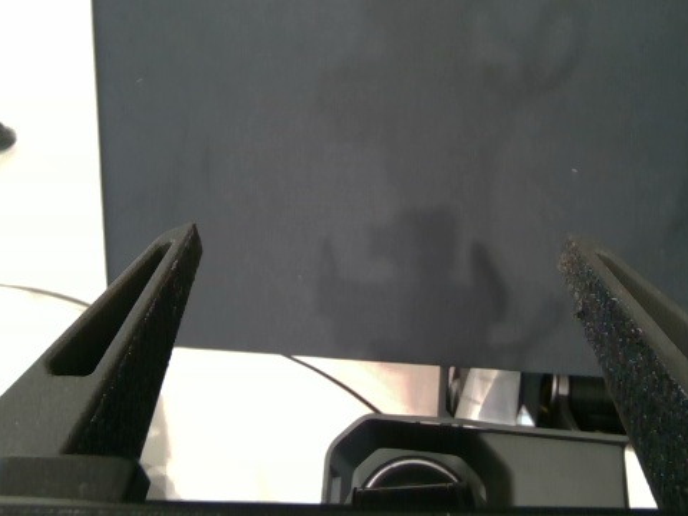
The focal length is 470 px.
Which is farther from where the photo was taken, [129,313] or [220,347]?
[220,347]

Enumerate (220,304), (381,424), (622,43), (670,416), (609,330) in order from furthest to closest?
(381,424) → (220,304) → (622,43) → (609,330) → (670,416)

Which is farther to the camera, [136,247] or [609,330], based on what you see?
[136,247]

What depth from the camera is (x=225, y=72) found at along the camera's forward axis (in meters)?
0.33

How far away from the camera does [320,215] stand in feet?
1.11

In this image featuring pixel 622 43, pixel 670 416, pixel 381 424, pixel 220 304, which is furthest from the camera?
pixel 381 424

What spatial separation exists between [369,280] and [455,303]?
0.207 ft

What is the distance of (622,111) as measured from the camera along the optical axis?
29.7 centimetres

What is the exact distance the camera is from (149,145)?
0.35 metres

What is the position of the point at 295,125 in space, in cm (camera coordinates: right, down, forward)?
(-3.4, -9.4, 33.1)

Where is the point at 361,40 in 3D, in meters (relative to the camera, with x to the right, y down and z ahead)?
(0.012, -0.148, 0.316)

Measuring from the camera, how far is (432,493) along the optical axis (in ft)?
0.82

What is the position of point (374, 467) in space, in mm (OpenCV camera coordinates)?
(23, 161, 355)

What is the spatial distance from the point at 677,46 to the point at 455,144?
5.70 inches

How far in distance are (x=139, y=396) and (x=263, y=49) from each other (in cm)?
29.7

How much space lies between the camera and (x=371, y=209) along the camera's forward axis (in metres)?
0.33

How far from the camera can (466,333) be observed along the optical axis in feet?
1.09

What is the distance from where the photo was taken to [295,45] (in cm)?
32.3

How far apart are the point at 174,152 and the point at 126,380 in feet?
0.98

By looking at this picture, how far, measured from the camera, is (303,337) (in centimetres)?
35.2

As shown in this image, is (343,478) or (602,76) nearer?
(602,76)

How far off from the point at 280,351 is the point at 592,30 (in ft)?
1.00

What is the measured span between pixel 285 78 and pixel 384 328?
0.19 m
